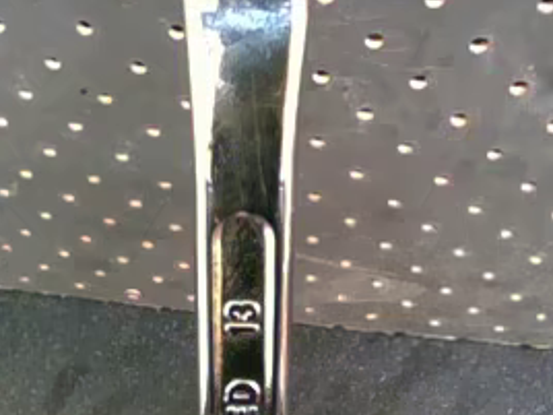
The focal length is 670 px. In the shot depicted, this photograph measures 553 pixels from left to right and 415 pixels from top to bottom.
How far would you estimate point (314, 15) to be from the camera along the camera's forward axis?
169 mm

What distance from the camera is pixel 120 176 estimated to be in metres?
0.229

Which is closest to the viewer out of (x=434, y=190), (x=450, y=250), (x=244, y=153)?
(x=244, y=153)

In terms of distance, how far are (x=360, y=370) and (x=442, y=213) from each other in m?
0.093

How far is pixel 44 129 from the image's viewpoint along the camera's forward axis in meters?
0.213

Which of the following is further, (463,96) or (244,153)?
(463,96)

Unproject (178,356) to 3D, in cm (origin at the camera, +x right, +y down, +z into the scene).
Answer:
(-4.3, 6.5, 29.1)

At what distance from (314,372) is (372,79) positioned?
0.482 feet

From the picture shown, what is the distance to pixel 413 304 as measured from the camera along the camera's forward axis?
0.274 metres

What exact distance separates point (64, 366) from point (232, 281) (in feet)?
0.768

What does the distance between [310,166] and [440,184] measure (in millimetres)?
41

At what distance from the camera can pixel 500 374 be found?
285 millimetres

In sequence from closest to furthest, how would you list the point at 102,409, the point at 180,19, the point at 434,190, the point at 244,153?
the point at 244,153 < the point at 180,19 < the point at 434,190 < the point at 102,409

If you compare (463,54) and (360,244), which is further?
(360,244)

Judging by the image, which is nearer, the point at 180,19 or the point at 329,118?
the point at 180,19

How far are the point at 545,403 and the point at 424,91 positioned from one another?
0.160 m

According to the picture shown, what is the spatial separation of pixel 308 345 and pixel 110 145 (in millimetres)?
130

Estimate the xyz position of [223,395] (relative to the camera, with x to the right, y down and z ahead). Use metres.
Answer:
(-0.007, 0.024, 0.085)

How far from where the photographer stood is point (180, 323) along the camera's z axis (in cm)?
29.9

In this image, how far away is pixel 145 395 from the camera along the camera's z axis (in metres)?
0.282

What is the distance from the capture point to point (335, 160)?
21.1 cm

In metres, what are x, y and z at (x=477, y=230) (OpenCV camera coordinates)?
(0.067, 0.008, 0.231)

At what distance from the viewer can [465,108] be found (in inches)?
7.43
